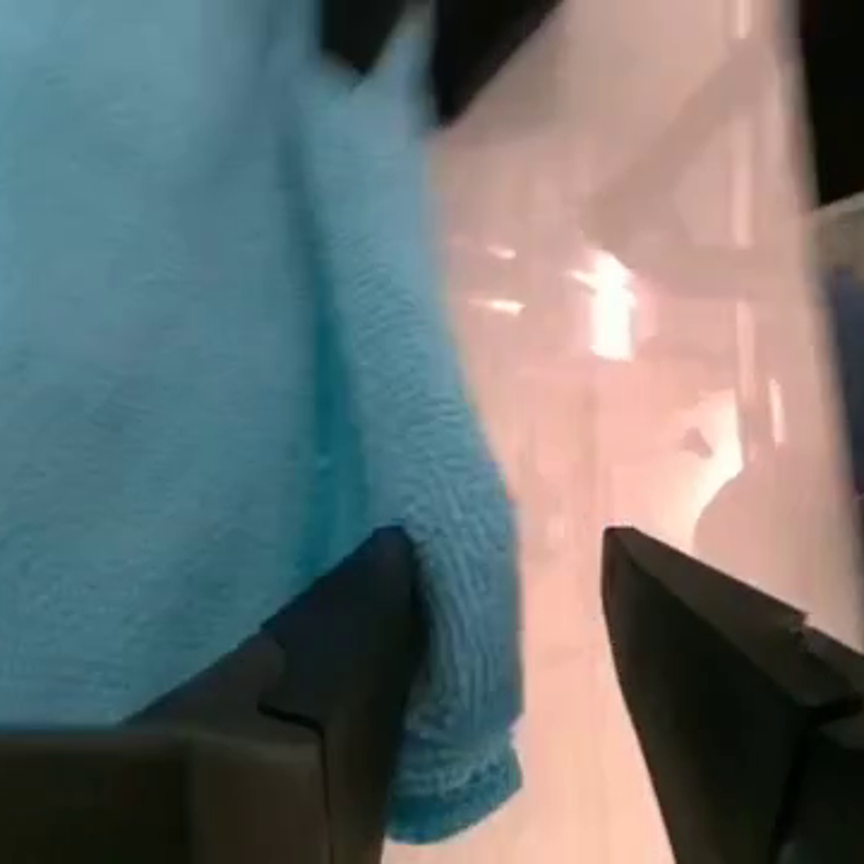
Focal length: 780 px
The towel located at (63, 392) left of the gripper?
yes
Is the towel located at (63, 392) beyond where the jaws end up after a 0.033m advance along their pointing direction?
no
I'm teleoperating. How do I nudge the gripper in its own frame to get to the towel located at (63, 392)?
left by 0.066m, then up by 0.022m, then forward by 0.014m
